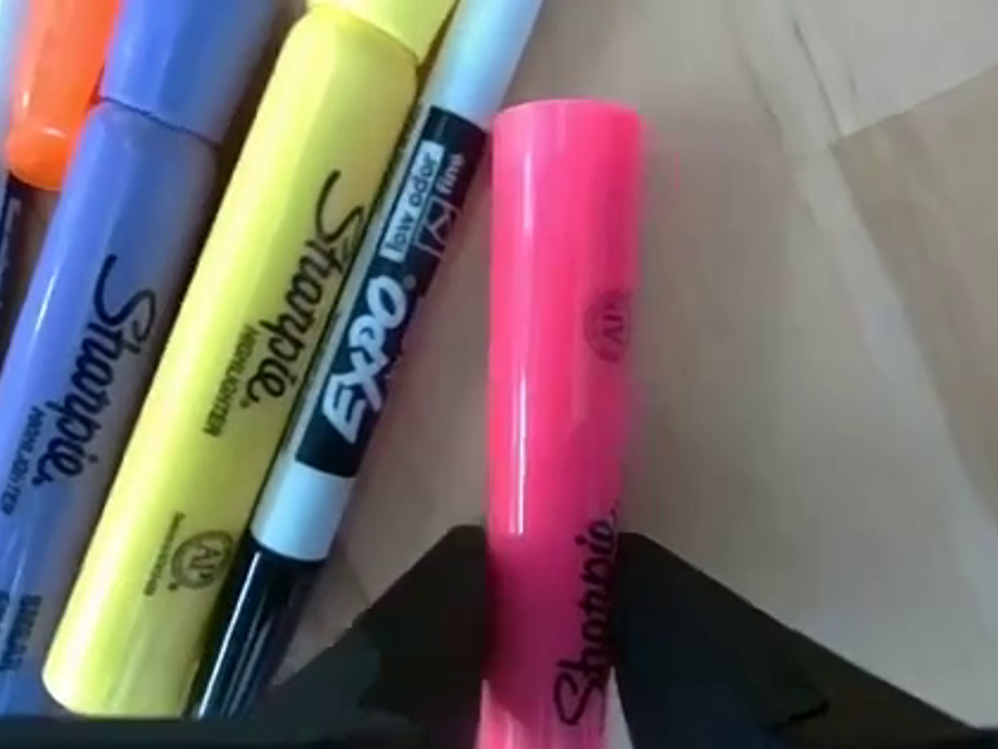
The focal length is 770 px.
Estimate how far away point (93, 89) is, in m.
0.089
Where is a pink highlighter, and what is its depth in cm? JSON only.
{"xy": [566, 165], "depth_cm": 8.1}
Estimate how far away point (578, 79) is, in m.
0.094
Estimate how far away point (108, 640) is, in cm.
9.0
